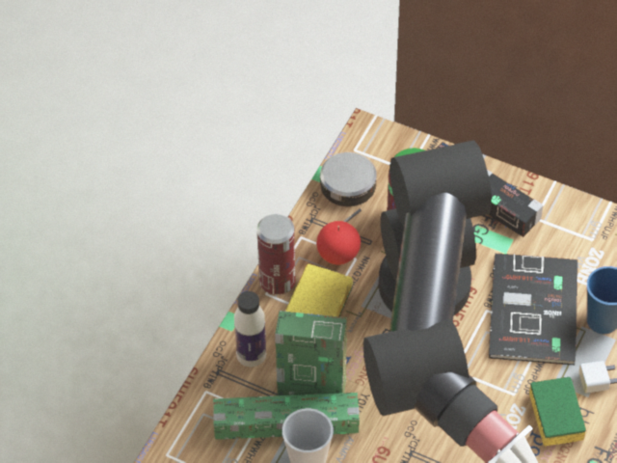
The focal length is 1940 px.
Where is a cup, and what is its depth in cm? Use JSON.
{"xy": [308, 436], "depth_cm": 265.4}
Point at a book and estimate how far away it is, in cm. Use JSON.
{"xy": [534, 309], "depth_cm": 279.5}
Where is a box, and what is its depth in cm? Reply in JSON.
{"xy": [310, 353], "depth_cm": 261.5}
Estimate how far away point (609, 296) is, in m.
2.784
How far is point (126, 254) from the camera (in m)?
3.730
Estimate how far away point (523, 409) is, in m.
2.707
